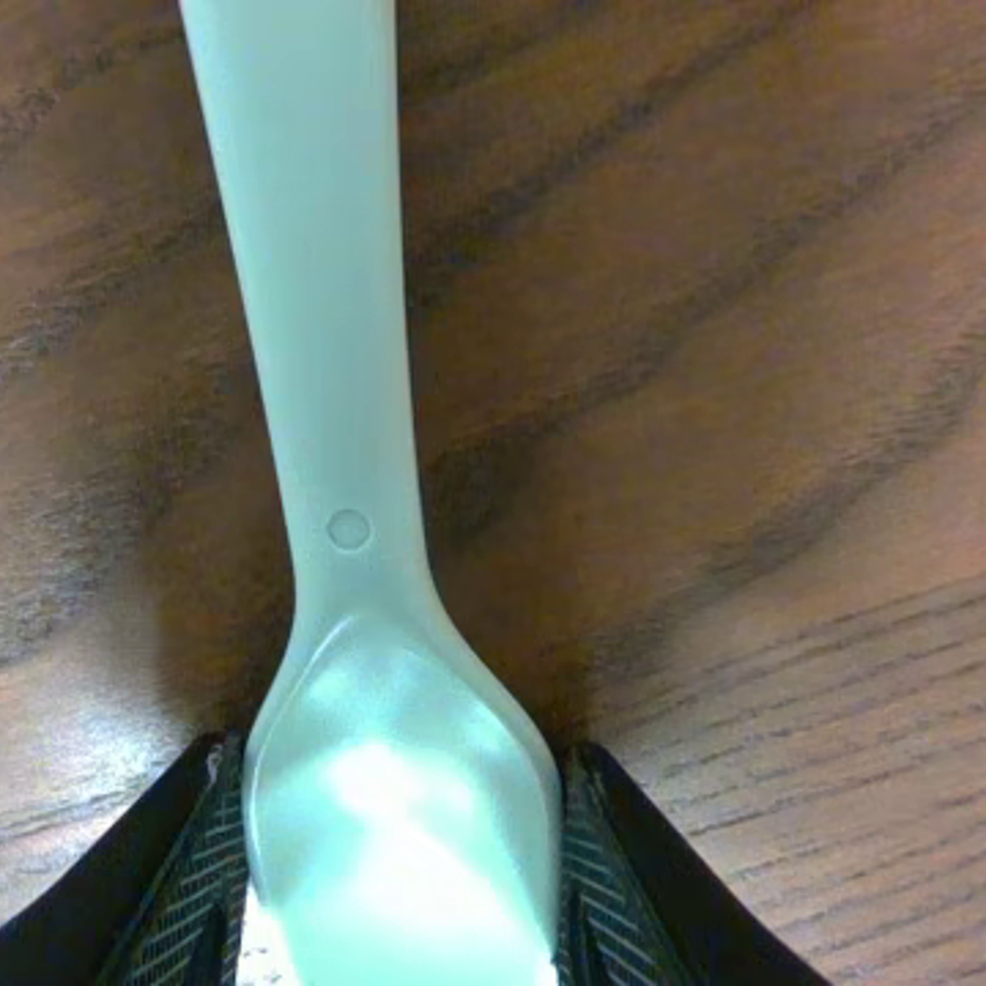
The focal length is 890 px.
how far from the pale green utensil are the gripper tips right now
Measure in centimeters.
1.1 centimetres

